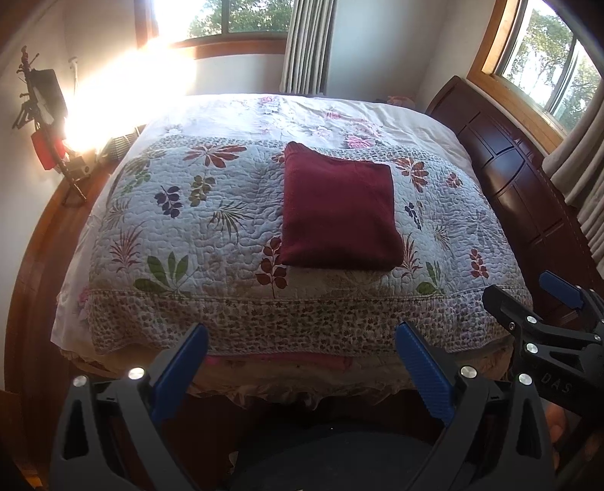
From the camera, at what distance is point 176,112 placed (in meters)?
1.128

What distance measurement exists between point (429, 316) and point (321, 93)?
197.4cm

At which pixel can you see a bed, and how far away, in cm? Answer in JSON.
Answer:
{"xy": [241, 340], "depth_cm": 45.3}

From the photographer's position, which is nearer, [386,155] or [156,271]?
[156,271]

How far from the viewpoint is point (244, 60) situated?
150.2 centimetres

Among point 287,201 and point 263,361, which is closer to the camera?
point 287,201

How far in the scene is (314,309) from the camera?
1.489 feet

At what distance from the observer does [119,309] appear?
376 millimetres

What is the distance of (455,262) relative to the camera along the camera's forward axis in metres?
0.571

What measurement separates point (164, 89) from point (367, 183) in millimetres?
2235

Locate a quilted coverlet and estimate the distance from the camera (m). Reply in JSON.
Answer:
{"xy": [210, 225], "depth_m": 0.461}

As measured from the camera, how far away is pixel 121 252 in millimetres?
380

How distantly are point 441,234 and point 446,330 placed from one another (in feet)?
0.956

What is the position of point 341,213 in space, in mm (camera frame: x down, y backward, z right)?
(-58, -421, 72)

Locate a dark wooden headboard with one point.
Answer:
(503, 175)

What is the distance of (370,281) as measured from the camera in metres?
0.441

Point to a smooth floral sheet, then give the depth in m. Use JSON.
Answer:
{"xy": [302, 115], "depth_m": 1.156}

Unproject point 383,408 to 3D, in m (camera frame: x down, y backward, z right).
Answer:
(0.816, -0.913, 0.415)

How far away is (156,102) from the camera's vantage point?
1.615 meters

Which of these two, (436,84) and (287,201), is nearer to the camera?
(287,201)

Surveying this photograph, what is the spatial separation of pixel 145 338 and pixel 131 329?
0.042 m
